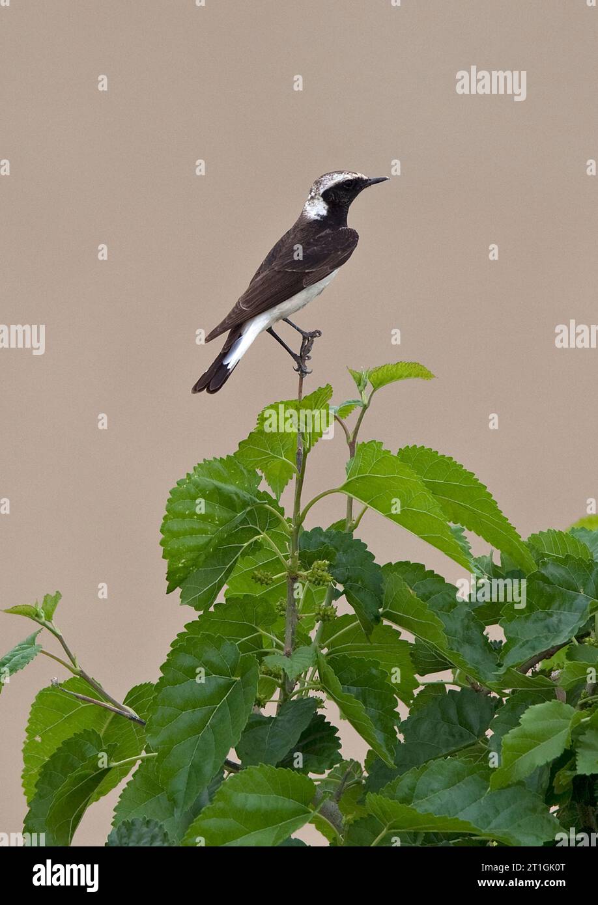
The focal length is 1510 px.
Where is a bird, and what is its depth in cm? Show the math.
Location: (291, 273)
Opposite edges: (208, 391), (361, 174)
Span in pixels = √((361 − 208)² + (391 − 174)²) = 266 px
Real span ≈ 16.0 cm
Distance from the camera = focal length × real span / span in pixels = 1510 × 16.0 / 266 = 90.8 cm
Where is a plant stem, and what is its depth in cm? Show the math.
Location: (296, 530)
Opposite edges: (280, 704), (307, 338)
Span in pixels = √((307 − 280)² + (704 − 338)²) = 367 px
Real span ≈ 16.2 cm
Distance from the camera = focal length × real span / span in pixels = 1510 × 16.2 / 367 = 66.7 cm
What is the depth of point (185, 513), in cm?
68.0
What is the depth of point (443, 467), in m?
0.698
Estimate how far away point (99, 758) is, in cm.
68.5
